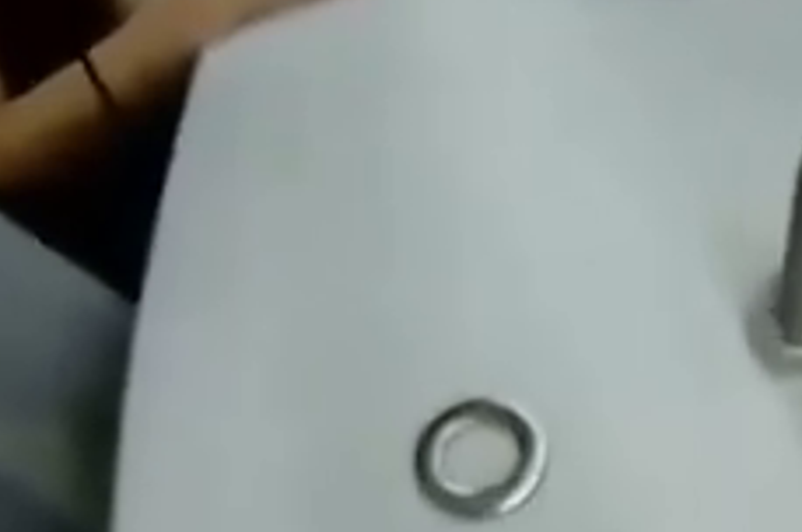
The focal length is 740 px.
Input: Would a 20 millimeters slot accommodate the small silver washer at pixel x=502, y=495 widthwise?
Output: no
